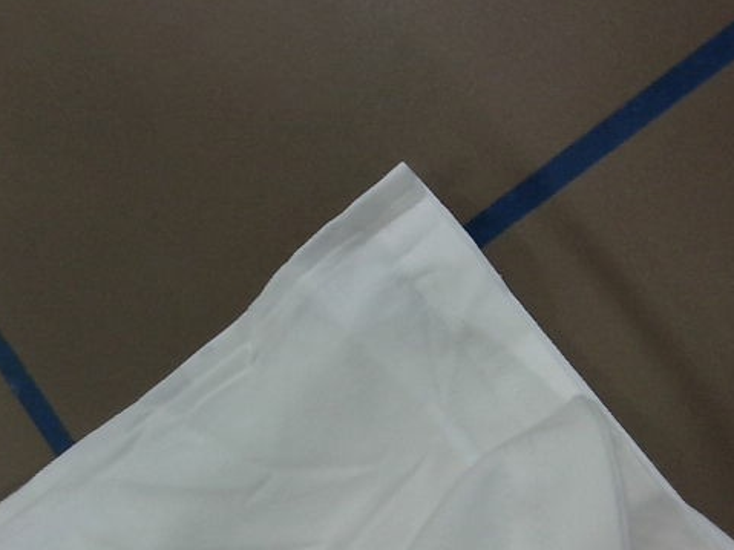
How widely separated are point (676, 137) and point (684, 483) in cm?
11.0

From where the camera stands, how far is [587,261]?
0.236m

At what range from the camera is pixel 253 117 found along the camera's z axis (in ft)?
0.832

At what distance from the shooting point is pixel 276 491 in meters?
0.250

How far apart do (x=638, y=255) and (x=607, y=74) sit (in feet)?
0.196

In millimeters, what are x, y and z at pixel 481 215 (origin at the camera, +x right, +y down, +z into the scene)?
(39, -20, 241)

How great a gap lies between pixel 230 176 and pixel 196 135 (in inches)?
0.81

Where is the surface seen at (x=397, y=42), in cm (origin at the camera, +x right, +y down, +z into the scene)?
(1.1, -8.1, 24.5)

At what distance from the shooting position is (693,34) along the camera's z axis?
0.754 ft

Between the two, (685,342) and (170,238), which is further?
(170,238)

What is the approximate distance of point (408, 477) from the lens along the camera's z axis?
24.2 centimetres

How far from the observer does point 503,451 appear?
0.213 meters

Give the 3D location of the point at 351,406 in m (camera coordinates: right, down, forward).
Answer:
(-0.005, 0.045, 0.245)

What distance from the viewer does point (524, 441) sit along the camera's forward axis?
21.7 centimetres

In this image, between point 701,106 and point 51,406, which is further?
point 51,406

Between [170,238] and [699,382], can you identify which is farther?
[170,238]

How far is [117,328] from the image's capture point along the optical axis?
0.263m

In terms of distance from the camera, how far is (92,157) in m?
0.264

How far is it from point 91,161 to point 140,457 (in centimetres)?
11.2

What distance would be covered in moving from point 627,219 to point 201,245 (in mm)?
147

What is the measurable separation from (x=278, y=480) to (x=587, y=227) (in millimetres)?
136
